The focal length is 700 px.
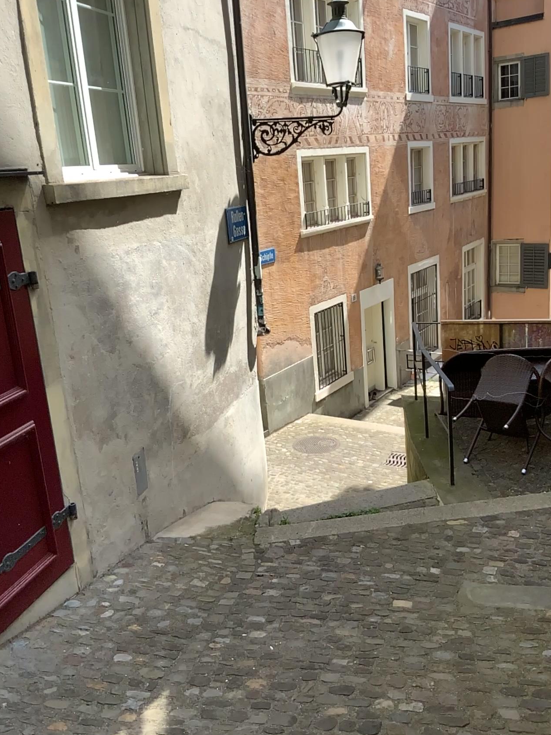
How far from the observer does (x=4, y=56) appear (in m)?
3.31

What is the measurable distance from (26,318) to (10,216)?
19.6 inches

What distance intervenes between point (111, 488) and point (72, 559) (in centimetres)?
59

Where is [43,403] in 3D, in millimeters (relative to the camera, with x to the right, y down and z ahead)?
(-1202, 183, 3612)

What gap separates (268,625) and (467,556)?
1.45 m

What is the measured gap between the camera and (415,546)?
178 inches

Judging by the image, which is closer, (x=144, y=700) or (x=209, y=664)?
(x=144, y=700)

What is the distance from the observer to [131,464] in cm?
468

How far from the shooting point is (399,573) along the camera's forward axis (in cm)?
410

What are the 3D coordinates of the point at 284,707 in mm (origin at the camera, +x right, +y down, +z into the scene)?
(38, 1337, 2784)

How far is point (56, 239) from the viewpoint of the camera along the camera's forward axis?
374 cm

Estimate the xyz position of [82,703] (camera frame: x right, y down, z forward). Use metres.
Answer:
(-0.78, 1.36, 2.87)

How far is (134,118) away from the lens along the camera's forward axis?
4679mm

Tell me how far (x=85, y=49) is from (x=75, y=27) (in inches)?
5.6

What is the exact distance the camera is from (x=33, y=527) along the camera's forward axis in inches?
141

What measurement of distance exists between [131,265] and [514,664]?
10.3 ft

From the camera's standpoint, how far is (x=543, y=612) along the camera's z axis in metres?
3.49

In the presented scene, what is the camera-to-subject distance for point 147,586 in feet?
13.2

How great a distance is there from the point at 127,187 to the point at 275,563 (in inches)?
99.2
